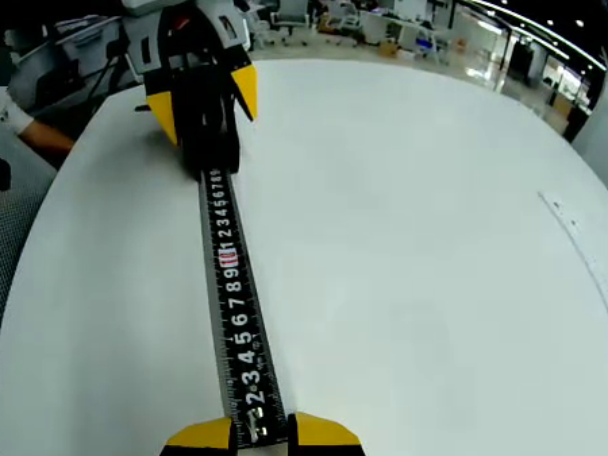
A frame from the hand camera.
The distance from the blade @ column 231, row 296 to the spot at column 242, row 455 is 8.3 centimeters.
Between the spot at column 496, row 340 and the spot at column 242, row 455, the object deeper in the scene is the spot at column 496, row 340.
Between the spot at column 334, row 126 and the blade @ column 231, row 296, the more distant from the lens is the spot at column 334, row 126.
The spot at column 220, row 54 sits 20.5 centimeters from the camera.
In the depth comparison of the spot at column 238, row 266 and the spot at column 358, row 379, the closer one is the spot at column 358, row 379.
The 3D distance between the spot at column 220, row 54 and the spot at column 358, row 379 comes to 25.6 centimeters.
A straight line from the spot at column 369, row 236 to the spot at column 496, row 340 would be 11.6 centimeters long.
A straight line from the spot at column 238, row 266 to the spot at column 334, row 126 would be 20.9 centimeters long.
